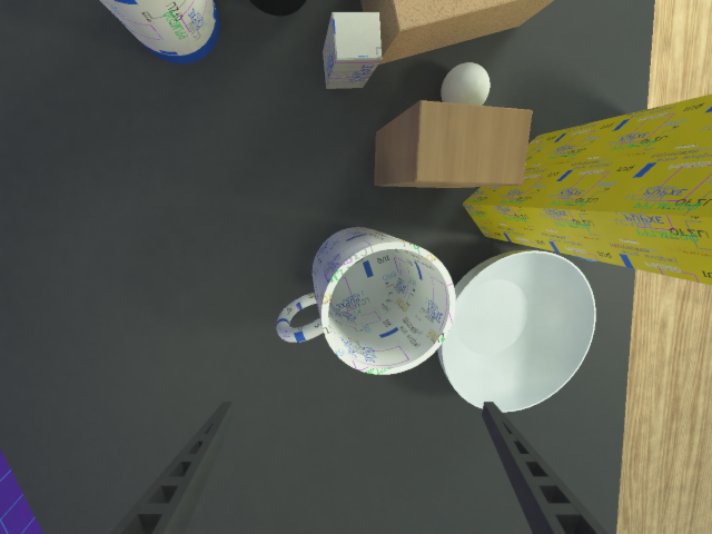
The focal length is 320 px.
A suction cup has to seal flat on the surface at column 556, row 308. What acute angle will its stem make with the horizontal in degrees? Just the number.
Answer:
48
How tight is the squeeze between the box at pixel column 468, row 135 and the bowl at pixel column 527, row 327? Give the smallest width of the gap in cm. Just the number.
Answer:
6.8
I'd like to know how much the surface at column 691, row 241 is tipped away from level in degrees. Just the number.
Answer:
90
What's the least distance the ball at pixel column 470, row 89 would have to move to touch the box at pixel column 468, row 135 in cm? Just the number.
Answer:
1.5
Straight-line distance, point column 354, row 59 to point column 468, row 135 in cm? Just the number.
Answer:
9.3
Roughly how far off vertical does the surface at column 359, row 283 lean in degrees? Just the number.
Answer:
90
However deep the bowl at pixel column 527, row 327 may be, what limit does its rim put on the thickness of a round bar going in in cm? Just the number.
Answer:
16.2
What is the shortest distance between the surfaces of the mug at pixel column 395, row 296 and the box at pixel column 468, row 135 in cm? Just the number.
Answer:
3.8
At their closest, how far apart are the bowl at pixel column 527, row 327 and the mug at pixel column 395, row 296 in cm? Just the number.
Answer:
3.5
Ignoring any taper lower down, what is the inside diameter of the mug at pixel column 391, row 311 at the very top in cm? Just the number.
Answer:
8.2
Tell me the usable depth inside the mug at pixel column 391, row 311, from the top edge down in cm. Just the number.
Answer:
10.3
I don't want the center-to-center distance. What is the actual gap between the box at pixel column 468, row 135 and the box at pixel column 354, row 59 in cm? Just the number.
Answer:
3.8
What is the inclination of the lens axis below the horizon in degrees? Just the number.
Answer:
73
